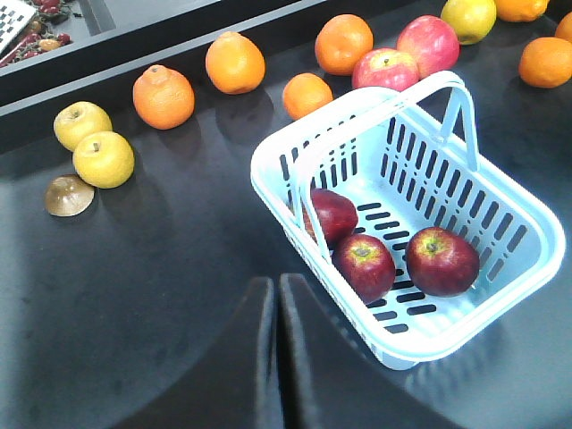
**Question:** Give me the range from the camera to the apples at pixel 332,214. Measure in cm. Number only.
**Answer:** 51.0

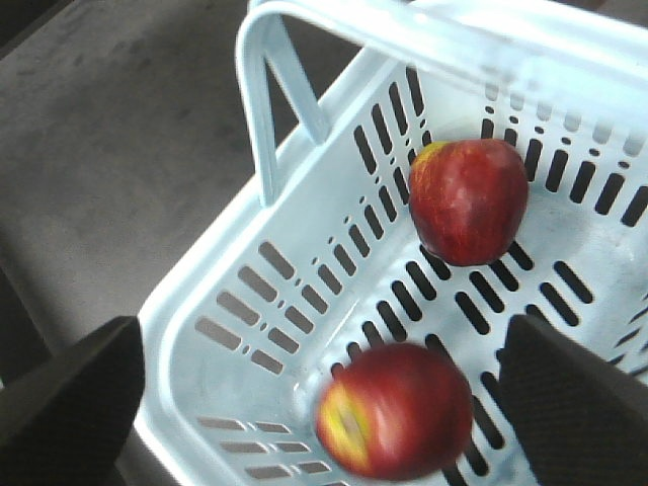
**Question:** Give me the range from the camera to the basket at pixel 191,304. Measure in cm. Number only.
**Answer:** 25.1

